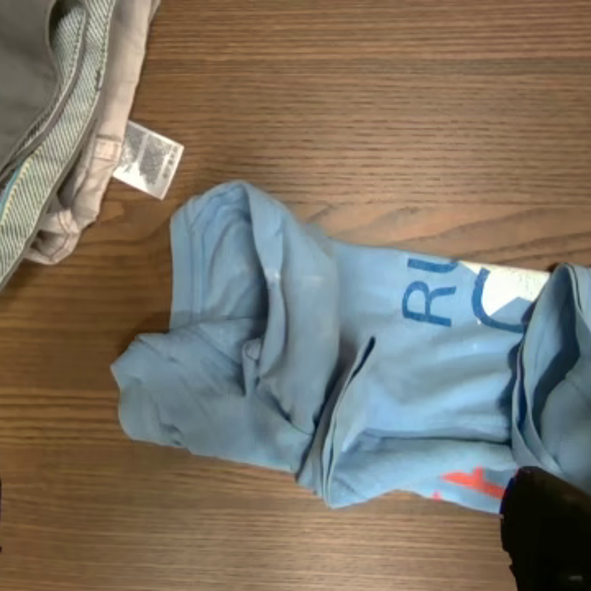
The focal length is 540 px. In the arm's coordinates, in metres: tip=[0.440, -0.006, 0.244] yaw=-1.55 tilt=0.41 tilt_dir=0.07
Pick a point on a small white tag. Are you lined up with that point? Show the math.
Small white tag: at (148, 161)
Going straight down, the gripper lands at: (259, 339)
Offset right in the picture: about -0.072 m
Offset up in the picture: about 0.106 m
Picture right, in the arm's axes = (cos(yaw), sin(yaw)) = (cos(-1.55), sin(-1.55)) = (0.021, -1.000)
Picture up, in the arm's axes = (-sin(yaw), cos(yaw)) = (1.000, 0.021)
Move = offset right * picture right + offset up * picture up = -0.072 * (0.021, -1.000) + 0.106 * (1.000, 0.021) = (0.104, 0.074) m
New position = tip + move = (0.440, -0.006) + (0.104, 0.074) = (0.544, 0.068) m
Distance to move = sqrt(0.104^2 + 0.074^2) = 0.128 m
Lined up (within 0.02 m)? 0.128 >= 0.02, so no
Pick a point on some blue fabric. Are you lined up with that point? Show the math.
Blue fabric: at (339, 370)
Going straight down, the gripper lands at: (259, 339)
Offset right in the picture: about 0.044 m
Offset up in the picture: about -0.016 m
Picture right, in the arm's axes = (cos(yaw), sin(yaw)) = (cos(-1.55), sin(-1.55)) = (0.021, -1.000)
Picture up, in the arm's axes = (-sin(yaw), cos(yaw)) = (1.000, 0.021)
Move = offset right * picture right + offset up * picture up = 0.044 * (0.021, -1.000) + (-0.016) * (1.000, 0.021) = (-0.015, -0.044) m
New position = tip + move = (0.440, -0.006) + (-0.015, -0.044) = (0.425, -0.050) m
Distance to move = sqrt((-0.015)^2 + (-0.044)^2) = 0.046 m
Lined up (within 0.02 m)? 0.046 >= 0.02, so no
